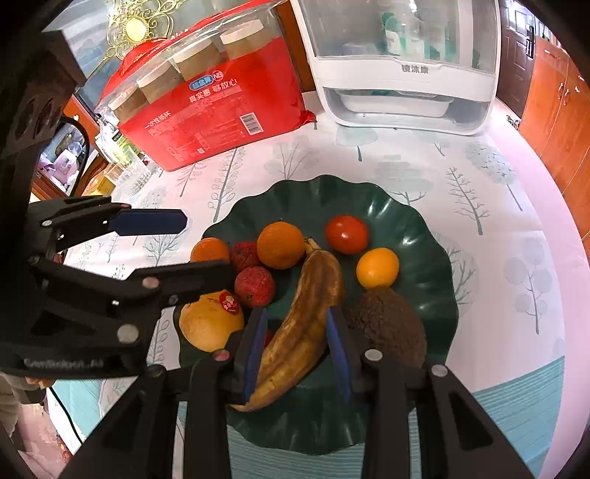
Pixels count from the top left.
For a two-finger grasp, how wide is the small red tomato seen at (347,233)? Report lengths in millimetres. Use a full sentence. Side to side, the width of the small red tomato seen at (347,233) is about 36 millimetres.
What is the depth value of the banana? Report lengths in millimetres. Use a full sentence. The banana has a depth from the camera of 136 millimetres.
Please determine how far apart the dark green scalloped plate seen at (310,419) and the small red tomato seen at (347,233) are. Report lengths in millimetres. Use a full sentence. The 3D distance between the dark green scalloped plate seen at (310,419) and the small red tomato seen at (347,233) comes to 147 millimetres.
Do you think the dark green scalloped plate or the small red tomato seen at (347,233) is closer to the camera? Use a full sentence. Of the dark green scalloped plate and the small red tomato seen at (347,233), the camera is closer to the dark green scalloped plate.
